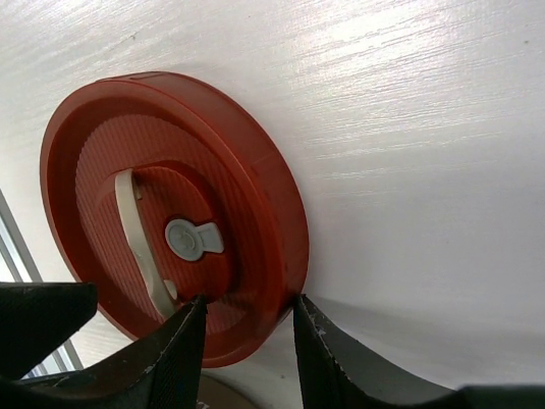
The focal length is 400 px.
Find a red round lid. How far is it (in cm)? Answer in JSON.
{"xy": [171, 196], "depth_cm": 13.4}
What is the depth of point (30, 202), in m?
0.211
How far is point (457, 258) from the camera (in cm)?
11.4
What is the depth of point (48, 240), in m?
0.218
